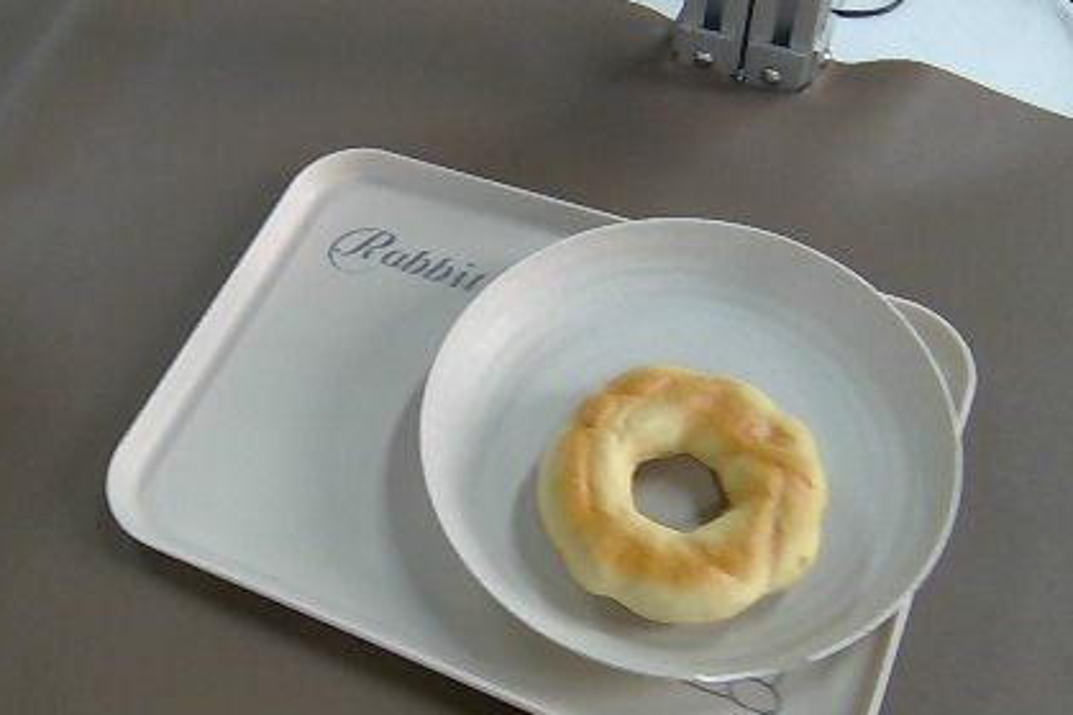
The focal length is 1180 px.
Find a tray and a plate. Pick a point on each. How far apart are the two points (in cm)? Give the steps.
Tray: at (265, 465), depth ≈ 49.4 cm
Plate: at (702, 295), depth ≈ 49.9 cm
Gap in the image plane ≈ 19.7 cm
Depth gap = 49.9 - 49.4 = 0.5 cm
Total distance = √(gap in the image plane² + depth gap²) = √(19.7² + 0.5²) = 19.7 cm
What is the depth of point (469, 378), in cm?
48.6
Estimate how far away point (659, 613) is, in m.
0.418
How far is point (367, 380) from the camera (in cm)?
50.9
